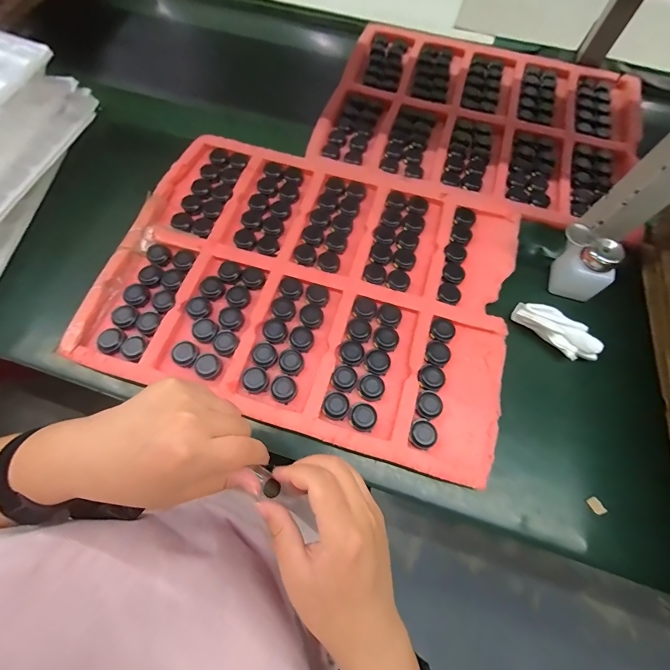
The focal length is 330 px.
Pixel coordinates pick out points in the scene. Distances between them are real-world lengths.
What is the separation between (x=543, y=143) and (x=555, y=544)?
22.45 inches

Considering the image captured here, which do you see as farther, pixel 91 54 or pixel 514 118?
pixel 91 54

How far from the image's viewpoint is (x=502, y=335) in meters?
0.407

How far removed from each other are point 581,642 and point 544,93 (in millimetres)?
1306

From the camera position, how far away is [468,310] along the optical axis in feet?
1.364

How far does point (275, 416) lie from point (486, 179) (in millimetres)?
463

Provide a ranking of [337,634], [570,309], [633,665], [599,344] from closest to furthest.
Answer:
[337,634]
[599,344]
[570,309]
[633,665]

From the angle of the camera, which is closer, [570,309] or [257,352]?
[257,352]

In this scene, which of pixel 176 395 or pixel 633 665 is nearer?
pixel 176 395

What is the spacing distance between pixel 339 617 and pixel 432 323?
299mm

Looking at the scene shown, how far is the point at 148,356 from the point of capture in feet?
1.260

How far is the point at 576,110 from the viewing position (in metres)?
0.564

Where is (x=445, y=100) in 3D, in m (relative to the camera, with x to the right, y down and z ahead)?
(0.191, -0.406, 0.574)

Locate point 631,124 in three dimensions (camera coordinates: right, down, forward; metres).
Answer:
(0.497, -0.354, 0.556)

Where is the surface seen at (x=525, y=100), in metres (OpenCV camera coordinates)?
(0.327, -0.403, 0.568)

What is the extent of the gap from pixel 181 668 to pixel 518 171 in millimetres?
662

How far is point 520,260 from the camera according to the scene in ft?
1.546

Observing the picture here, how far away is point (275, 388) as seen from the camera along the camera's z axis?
1.215 feet

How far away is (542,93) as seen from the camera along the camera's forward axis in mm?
578

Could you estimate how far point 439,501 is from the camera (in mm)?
350

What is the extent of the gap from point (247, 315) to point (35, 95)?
0.393 m

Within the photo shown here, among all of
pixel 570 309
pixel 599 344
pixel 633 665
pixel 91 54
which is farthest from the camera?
pixel 633 665

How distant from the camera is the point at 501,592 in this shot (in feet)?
3.037
